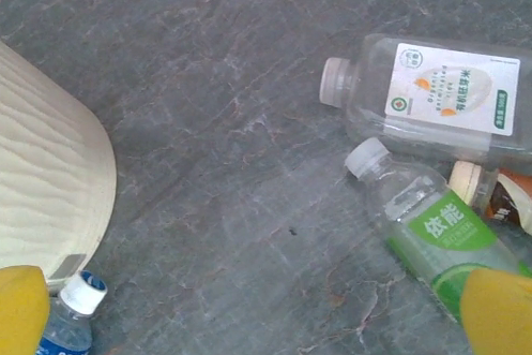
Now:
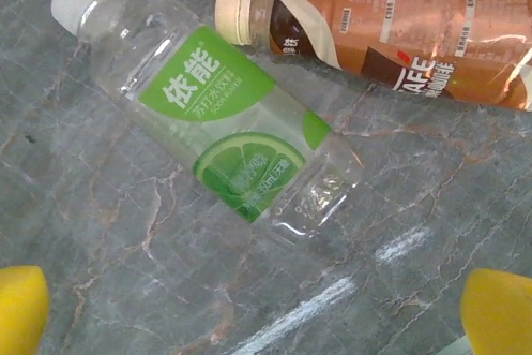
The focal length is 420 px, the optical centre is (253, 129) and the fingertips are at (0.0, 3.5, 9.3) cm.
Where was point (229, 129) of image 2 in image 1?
[466, 259]
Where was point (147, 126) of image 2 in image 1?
[404, 243]
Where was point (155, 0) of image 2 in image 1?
[421, 167]
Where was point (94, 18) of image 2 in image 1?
[375, 169]
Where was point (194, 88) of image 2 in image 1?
[445, 227]
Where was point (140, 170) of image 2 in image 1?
[365, 273]
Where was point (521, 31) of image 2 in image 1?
out of view
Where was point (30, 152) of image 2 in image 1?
[290, 241]
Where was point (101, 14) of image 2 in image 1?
[379, 167]
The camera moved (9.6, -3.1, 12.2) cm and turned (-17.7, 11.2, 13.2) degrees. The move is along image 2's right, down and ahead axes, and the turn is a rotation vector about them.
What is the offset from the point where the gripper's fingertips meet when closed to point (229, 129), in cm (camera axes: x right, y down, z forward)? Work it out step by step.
In image 1: (466, 259)
Lens distortion: small
Without the rotation = (466, 259) rotated by (17.7, -11.2, -13.2) degrees = (374, 84)
Disparity in x = 374 - 229 = 145 px
Pixels from centre = 374 - 253 = 121 px
Depth = (focal length * move right - pixels from centre * move ahead) / disparity = (420 * 9.6 - 121 * 12.2) / 145 = (4032 - 1476.2) / 145 = 2555.8 / 145 = 17.6 cm
Right of the camera = (x - centre x) * depth / focal length = (229 - 253) * 17.6 / 420 = -1.0 cm
Down from the camera = (y - centre y) * depth / focal length = (129 - 129) * 17.6 / 420 = 0.0 cm
Offset = (right, down, depth) - fingertips = (-1.0, 0.0, 17.6) - (0.0, 3.5, 9.3) = (-1.0, -3.5, 8.3) cm
Between the fingers? no
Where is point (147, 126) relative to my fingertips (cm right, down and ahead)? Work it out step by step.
In image 1: (404, 243)
Lens distortion: small
Without the rotation = (404, 243) rotated by (17.7, -11.2, -13.2) degrees = (320, 84)
Disparity in x = 320 - 147 = 173 px
Pixels from centre = 320 - 253 = 67 px
Depth = (focal length * move right - pixels from centre * move ahead) / disparity = (420 * 9.6 - 67 * 12.2) / 173 = (4032 - 817.4) / 173 = 3214.6 / 173 = 18.6 cm
Right of the camera = (x - centre x) * depth / focal length = (147 - 253) * 18.6 / 420 = -4.7 cm
Down from the camera = (y - centre y) * depth / focal length = (126 - 129) * 18.6 / 420 = -0.1 cm
Offset = (right, down, depth) - fingertips = (-4.7, -0.1, 18.6) - (0.0, 3.5, 9.3) = (-4.7, -3.6, 9.3) cm
Between the fingers? no
